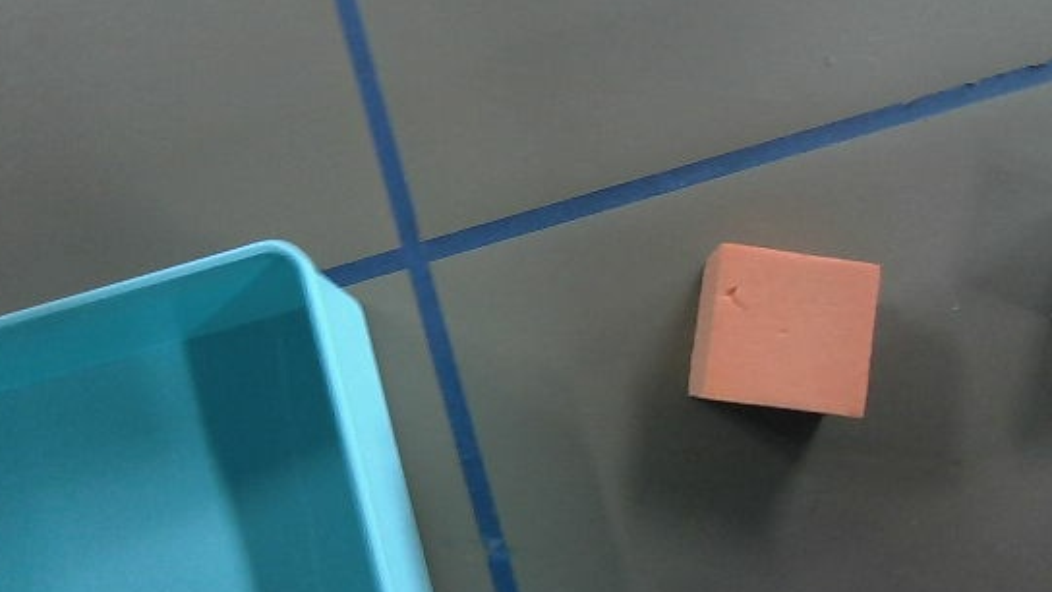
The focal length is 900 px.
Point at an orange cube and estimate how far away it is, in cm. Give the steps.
Pixel: (786, 320)
Opposite edges: (775, 406), (795, 254)
Apparent span = √((795 - 775)² + (406 - 254)²) = 153 px
Real span ≈ 5.9 cm
Depth = focal length × real span / apparent span = 900 × 5.9 / 153 = 34.7 cm
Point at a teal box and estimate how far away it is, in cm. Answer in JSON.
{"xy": [200, 571], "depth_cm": 39.3}
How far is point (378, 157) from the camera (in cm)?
40.8
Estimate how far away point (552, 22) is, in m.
0.414
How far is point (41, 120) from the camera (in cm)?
40.8
